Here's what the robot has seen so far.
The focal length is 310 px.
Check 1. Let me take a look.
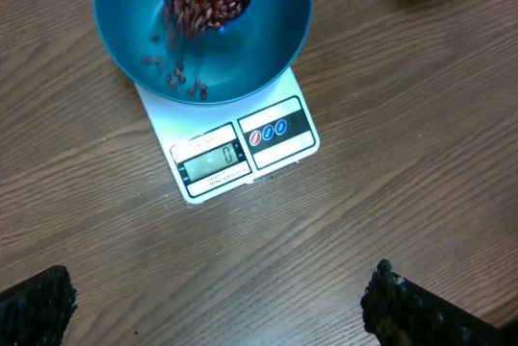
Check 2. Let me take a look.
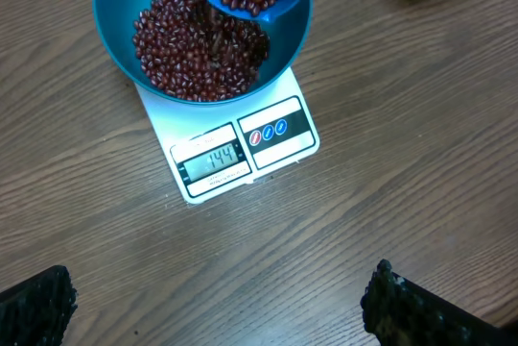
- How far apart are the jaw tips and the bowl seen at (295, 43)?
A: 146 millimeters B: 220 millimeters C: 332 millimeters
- B: 220 millimeters
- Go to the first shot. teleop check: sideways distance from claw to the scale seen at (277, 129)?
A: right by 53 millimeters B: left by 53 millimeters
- A: right by 53 millimeters
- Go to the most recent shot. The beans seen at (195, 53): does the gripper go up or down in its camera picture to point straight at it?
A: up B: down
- A: up
